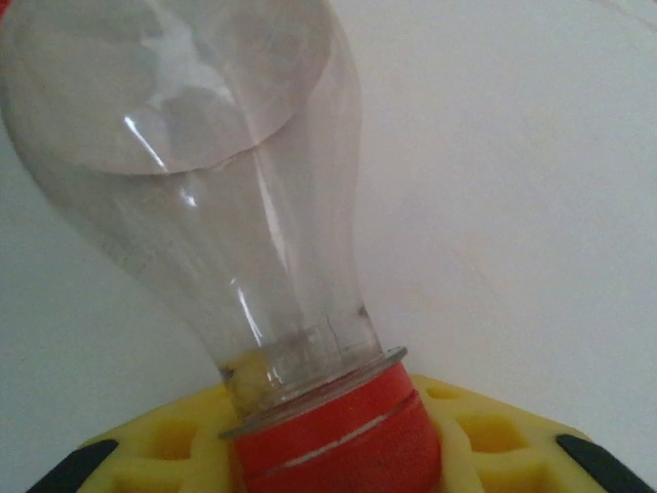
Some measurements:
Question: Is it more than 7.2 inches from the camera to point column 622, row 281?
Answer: No

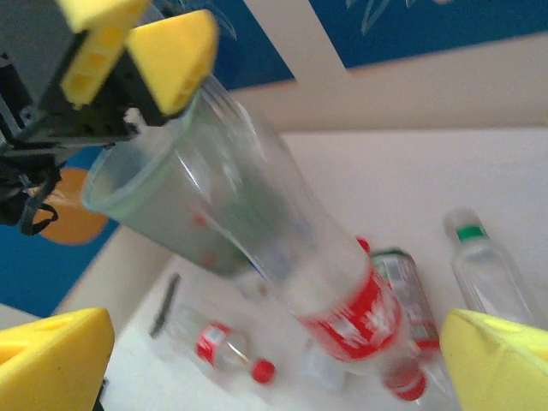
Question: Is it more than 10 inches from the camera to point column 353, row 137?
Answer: Yes

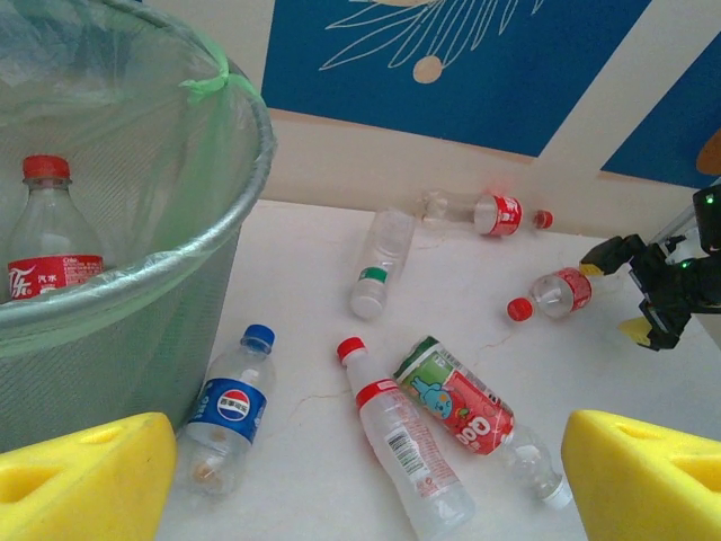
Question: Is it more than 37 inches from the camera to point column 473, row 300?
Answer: No

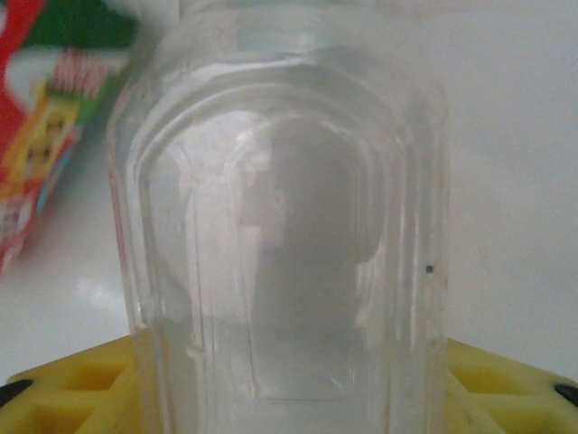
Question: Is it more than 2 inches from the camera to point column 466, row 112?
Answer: Yes

